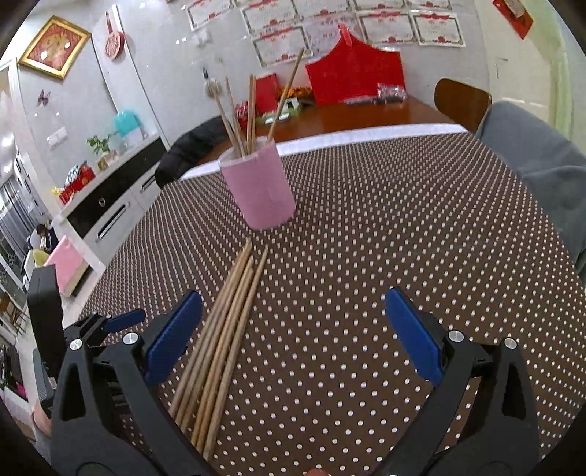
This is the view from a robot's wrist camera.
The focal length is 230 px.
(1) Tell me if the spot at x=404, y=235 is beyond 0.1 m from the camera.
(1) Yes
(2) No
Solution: 1
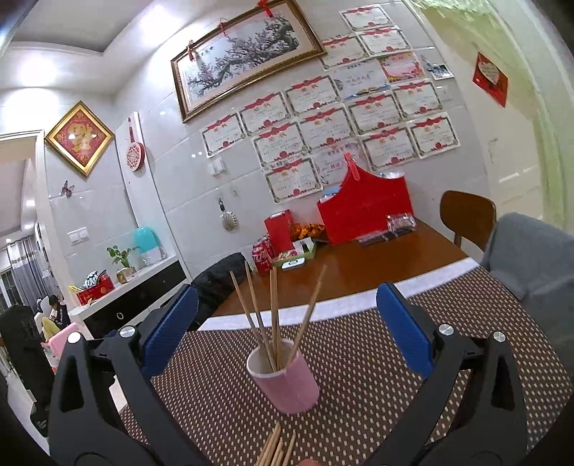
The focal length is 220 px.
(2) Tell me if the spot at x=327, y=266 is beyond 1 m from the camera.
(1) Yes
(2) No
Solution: 2
